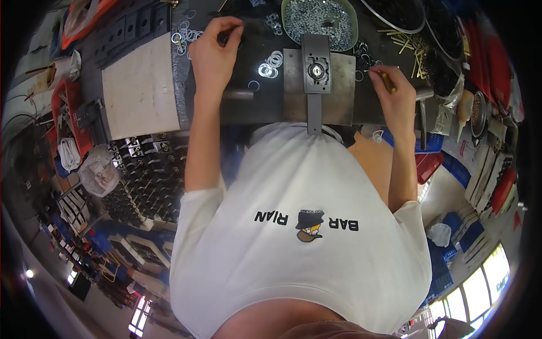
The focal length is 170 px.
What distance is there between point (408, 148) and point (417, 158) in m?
1.133

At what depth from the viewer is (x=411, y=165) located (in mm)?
263

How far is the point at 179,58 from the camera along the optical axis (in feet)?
1.010

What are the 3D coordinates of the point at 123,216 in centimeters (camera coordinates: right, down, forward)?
(-126.1, 45.4, 112.7)

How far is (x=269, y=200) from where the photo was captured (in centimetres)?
27.7

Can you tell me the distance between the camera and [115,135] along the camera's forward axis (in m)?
0.425

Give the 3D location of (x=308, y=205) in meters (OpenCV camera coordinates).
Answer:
(0.069, 0.063, 0.263)

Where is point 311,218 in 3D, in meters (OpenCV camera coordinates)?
(0.069, 0.078, 0.242)

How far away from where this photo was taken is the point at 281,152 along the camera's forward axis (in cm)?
38.0

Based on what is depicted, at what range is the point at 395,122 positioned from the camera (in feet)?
0.750

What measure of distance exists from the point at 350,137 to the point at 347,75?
325 mm

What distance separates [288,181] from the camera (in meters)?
0.304

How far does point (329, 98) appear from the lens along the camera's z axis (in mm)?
317

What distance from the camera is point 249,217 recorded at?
259 mm

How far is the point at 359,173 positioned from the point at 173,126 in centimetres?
44.7

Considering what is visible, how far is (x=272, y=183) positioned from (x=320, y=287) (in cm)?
19.1
